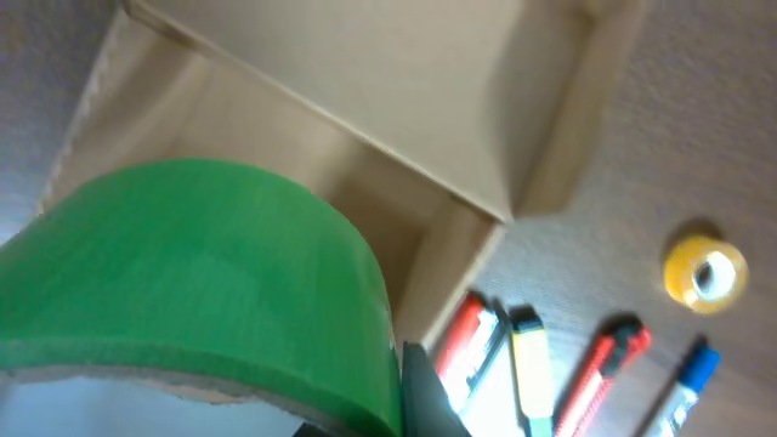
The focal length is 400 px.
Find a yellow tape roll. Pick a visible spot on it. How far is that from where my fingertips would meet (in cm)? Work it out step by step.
Where the fingertips would meet: pixel (384, 361), depth ≈ 9.5 cm
Yellow tape roll: pixel (705, 268), depth ≈ 31.2 cm
Ahead = object depth - fingertip depth = 31.2 - 9.5 = 21.7 cm
Right of the fingertips ≈ 25.7 cm
Down from the fingertips ≈ 0.7 cm
Total distance = sqrt(ahead^2 + right^2 + down^2) = sqrt(21.7^2 + 25.7^2 + 0.7^2) = 33.6 cm
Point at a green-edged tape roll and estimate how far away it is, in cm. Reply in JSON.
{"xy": [192, 272], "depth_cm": 6.3}
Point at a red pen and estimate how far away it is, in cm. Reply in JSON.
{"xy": [622, 345], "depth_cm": 31.5}
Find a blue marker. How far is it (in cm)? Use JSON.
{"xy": [681, 399], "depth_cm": 33.2}
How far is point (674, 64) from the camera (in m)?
0.281
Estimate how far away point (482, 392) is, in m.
0.330
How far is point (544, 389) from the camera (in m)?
0.314
